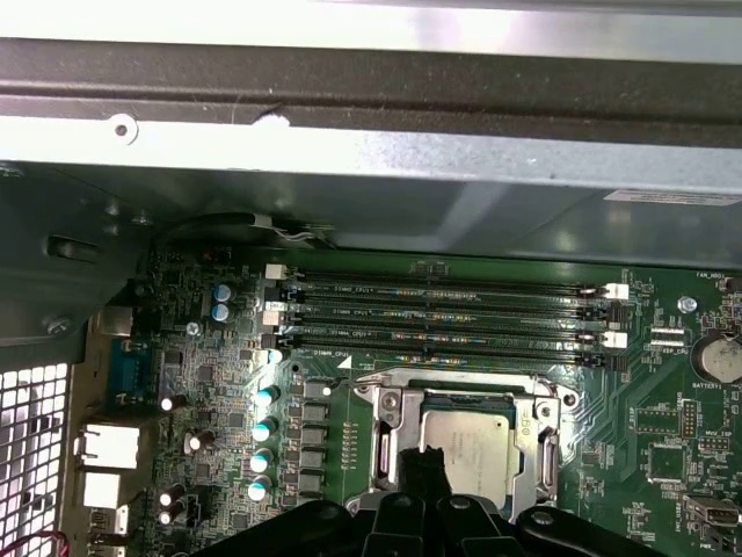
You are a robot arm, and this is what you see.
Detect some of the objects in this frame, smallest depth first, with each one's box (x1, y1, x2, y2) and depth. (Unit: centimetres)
- black cable: [154, 212, 335, 248], 16.0 cm
- metal CPU socket: [354, 368, 579, 521], 20.1 cm
- cylindrical capacitor: [159, 500, 186, 526], 20.1 cm
- cylindrical capacitor: [249, 448, 274, 473], 20.4 cm
- cylindrical capacitor: [252, 417, 277, 442], 20.4 cm
- cylindrical capacitor: [247, 476, 271, 502], 20.5 cm
- cylindrical capacitor: [189, 431, 216, 451], 20.6 cm
- cylindrical capacitor: [254, 385, 281, 408], 20.6 cm
- cylindrical capacitor: [159, 484, 186, 507], 20.6 cm
- cylindrical capacitor: [268, 349, 284, 364], 20.6 cm
- cylindrical capacitor: [160, 393, 188, 412], 20.8 cm
- green motherboard: [109, 244, 742, 556], 20.8 cm
- cylindrical capacitor: [211, 303, 232, 323], 20.9 cm
- cylindrical capacitor: [212, 283, 235, 303], 20.9 cm
- black square chip: [232, 514, 248, 530], 21.2 cm
- black square chip: [228, 413, 245, 427], 21.3 cm
- black square chip: [197, 366, 213, 382], 21.5 cm
- black square chip: [163, 350, 183, 366], 21.5 cm

